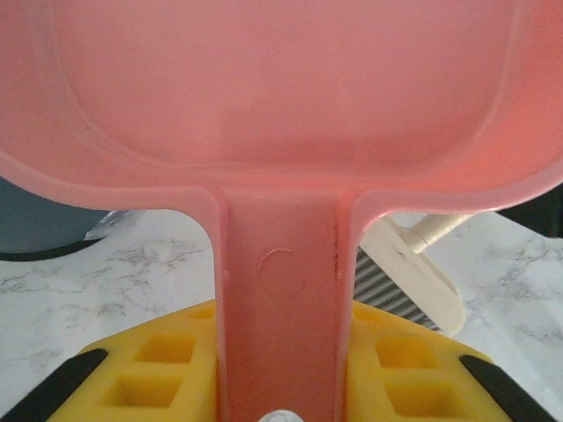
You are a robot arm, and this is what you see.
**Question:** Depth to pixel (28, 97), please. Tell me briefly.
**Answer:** Around 7.8 cm.

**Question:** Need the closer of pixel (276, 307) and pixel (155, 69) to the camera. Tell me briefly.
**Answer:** It's pixel (276, 307).

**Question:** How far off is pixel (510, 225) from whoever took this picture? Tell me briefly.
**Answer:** Close to 48.8 cm.

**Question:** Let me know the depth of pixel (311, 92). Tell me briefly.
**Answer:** Estimated at 9.0 cm.

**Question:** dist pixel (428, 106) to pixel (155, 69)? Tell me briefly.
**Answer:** Around 7.2 cm, point to point.

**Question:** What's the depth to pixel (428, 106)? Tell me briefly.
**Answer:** Somewhere near 8.9 cm.

